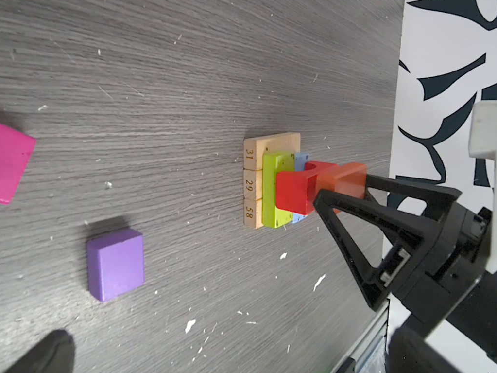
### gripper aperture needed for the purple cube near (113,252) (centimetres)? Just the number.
3.1

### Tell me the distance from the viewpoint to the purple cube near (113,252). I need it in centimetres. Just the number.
18.1

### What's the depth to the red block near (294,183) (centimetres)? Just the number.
26.3

